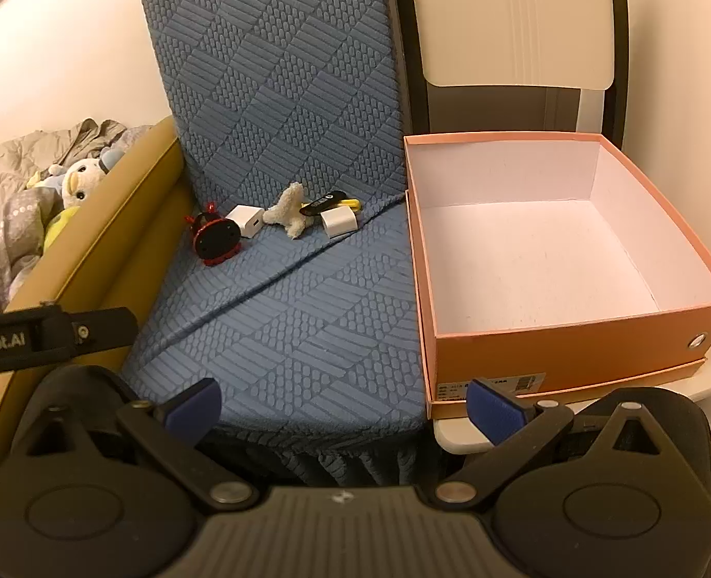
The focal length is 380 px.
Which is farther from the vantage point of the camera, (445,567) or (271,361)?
(271,361)

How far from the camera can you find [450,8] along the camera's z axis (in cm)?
36.9

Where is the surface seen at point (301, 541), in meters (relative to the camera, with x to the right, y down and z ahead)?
(-0.007, 0.036, 0.045)

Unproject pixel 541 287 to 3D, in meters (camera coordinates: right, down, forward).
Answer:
(0.215, -0.002, 0.402)

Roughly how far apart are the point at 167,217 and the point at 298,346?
341 mm

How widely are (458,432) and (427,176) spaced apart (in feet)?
1.090

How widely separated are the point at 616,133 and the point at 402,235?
14.93 inches

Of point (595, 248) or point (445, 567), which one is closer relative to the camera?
point (445, 567)

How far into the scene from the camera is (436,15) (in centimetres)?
37.7

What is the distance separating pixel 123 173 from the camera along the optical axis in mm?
463

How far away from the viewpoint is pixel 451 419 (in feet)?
0.986

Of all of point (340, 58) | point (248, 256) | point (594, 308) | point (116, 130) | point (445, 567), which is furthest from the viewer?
point (116, 130)

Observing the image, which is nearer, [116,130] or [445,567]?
[445,567]

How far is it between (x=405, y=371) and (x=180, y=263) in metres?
0.391

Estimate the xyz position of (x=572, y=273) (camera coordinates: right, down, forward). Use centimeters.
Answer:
(26.3, -1.9, 40.7)

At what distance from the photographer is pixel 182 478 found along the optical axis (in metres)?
0.056

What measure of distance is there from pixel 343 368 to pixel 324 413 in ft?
0.173

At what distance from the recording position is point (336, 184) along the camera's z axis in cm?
55.2

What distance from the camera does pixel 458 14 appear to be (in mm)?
372

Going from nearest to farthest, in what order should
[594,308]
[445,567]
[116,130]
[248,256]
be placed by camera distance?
1. [445,567]
2. [594,308]
3. [248,256]
4. [116,130]

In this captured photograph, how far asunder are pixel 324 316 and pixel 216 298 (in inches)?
6.27

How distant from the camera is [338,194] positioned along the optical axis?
21.71 inches

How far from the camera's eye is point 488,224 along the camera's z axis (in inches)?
19.31
